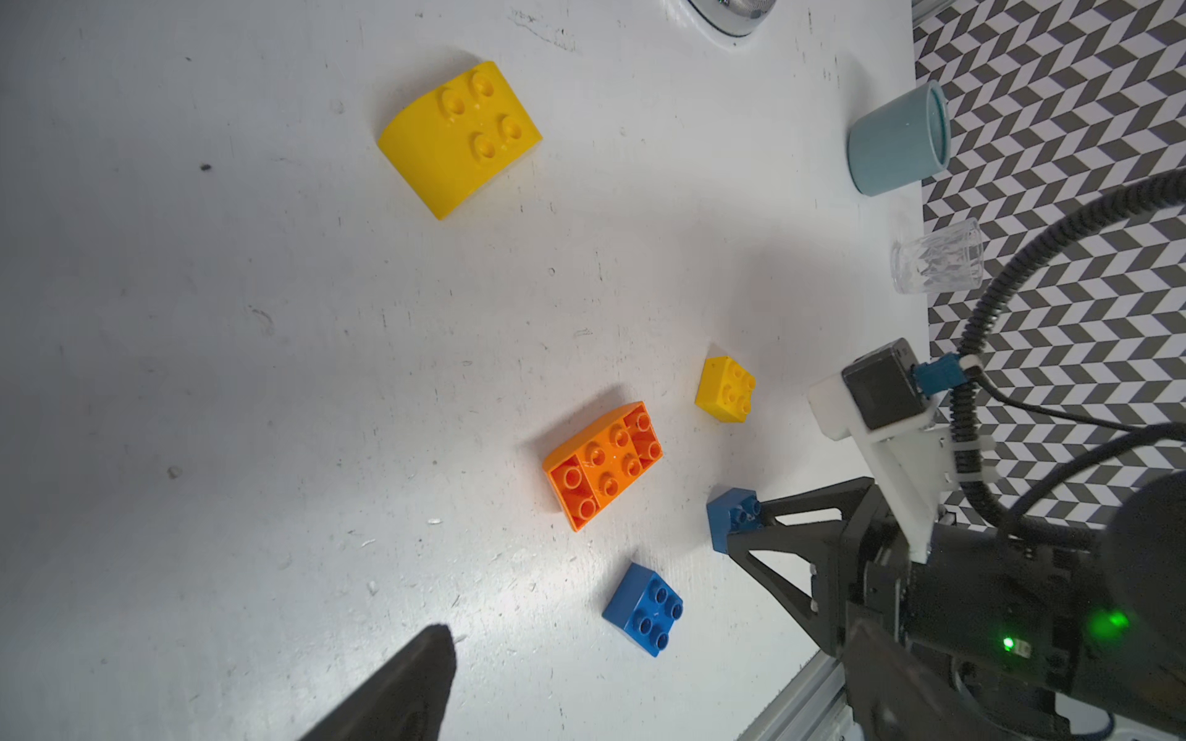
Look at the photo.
If we want the small yellow square at (726, 381) and the blue connector at (941, 374) less likely to touch, which way should the small yellow square at (726, 381) be nudged sideways in the picture, right or left?

Left.

The arm must reach the orange oblong brick at (603, 459), starting from the blue connector at (941, 374); which direction across the image is that, right or left?

Left.

Moving your eyes downward from the top of the picture, which do you hit first: the small blue brick at (644, 608) or the blue connector at (941, 374)?

The blue connector.

Under the rule 'ignore the small yellow square at (726, 381) unless it is the nearer of it and the blue connector at (941, 374) to the lens', is the small yellow square at (726, 381) ignored?

Yes.

With y measured upward from the image's bottom edge, is the y of the blue connector at (941, 374) less than the y of the small blue brick at (644, 608)?

No.

